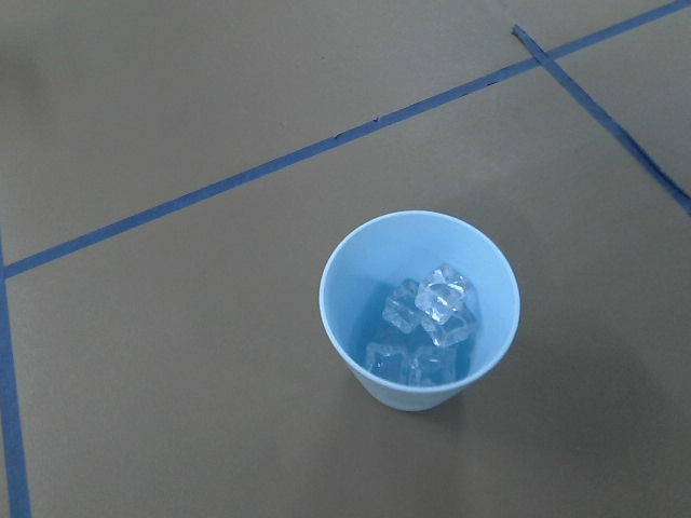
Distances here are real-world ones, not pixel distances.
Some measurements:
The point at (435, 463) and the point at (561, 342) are 3.6 inches apart.
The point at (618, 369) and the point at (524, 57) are 9.3 inches apart.
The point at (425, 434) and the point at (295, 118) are 9.1 inches apart.
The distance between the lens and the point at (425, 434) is 9.8 inches.
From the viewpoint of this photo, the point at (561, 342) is 10.4 inches away.
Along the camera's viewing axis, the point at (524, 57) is 14.6 inches out.
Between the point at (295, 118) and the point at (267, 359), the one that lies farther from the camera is the point at (295, 118).
